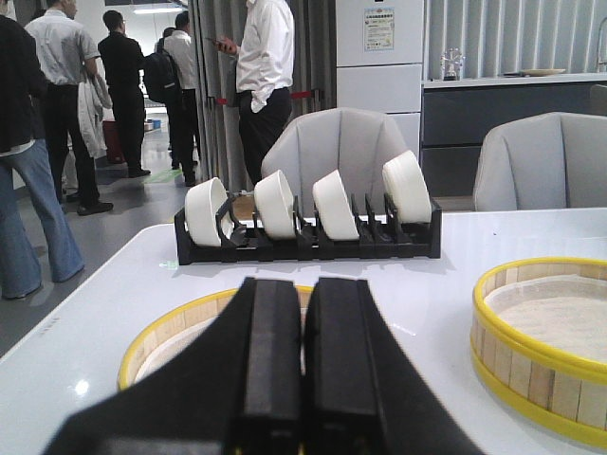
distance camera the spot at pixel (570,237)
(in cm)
around 77.2 cm

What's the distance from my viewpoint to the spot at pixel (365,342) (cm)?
around 9.0 cm

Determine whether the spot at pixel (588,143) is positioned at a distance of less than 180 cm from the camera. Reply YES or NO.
YES

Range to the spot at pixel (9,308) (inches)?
around 88.1 in

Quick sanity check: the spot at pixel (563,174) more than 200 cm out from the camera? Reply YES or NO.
NO

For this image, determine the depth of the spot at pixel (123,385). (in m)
around 0.349 m

